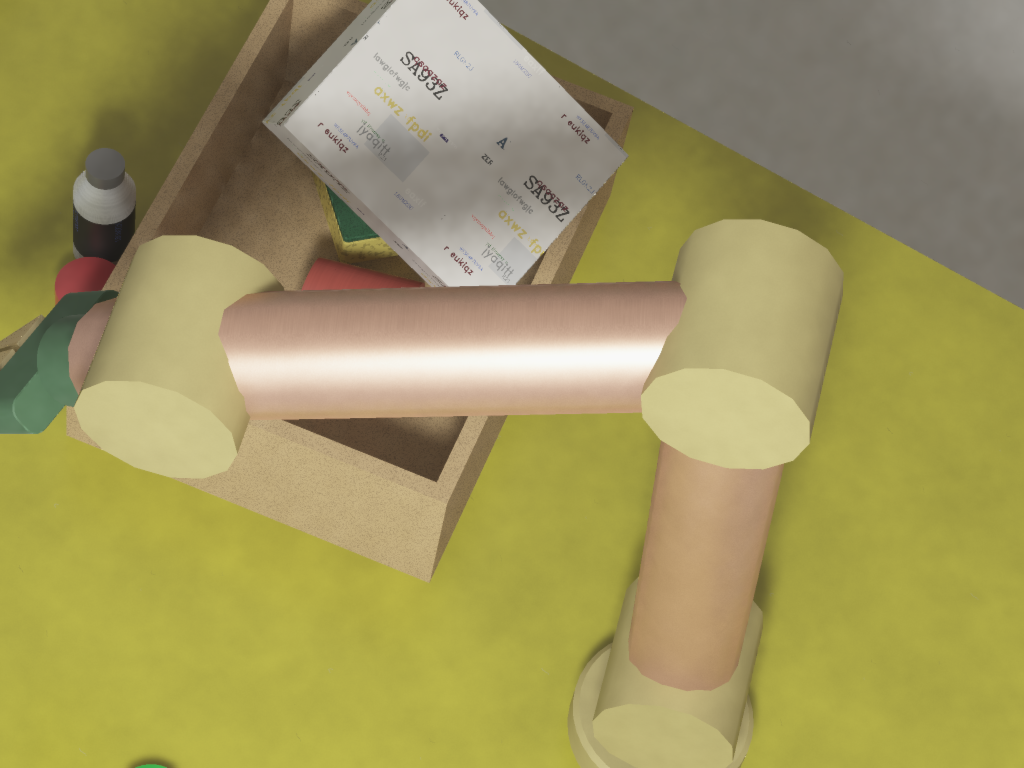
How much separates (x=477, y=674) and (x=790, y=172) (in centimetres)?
131.0

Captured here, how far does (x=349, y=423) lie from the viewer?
2.295 meters

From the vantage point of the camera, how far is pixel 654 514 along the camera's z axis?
6.259 feet

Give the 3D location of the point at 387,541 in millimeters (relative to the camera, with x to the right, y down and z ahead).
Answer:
(-93, 117, 2207)

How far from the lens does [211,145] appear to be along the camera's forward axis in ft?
7.527

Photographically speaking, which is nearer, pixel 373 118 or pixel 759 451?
pixel 759 451

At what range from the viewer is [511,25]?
11.281 ft

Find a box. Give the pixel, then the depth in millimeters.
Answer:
[446,139], 2211 millimeters

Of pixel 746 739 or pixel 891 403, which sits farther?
pixel 891 403

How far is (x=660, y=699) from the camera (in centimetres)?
204.2

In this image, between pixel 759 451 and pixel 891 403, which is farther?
pixel 891 403

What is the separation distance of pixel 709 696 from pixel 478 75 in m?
0.501

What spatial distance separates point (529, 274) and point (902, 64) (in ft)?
3.979

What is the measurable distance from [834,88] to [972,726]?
136.3cm

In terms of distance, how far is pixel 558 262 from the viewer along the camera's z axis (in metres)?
2.258

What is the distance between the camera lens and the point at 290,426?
7.053 ft

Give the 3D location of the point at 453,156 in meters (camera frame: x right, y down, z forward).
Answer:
(-0.044, -0.170, 2.215)

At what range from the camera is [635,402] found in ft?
5.745
